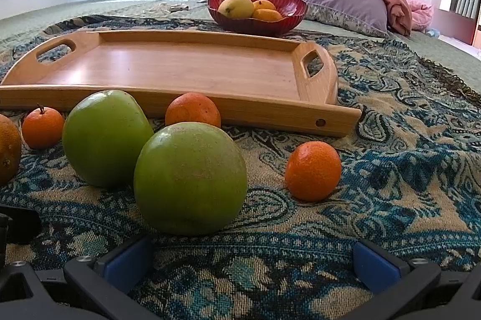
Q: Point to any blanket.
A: (x=442, y=172)
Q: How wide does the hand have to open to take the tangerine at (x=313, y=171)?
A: It measures about 32 millimetres.
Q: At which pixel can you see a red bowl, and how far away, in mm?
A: (x=283, y=22), 571 millimetres
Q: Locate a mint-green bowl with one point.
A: I can't spot any mint-green bowl.
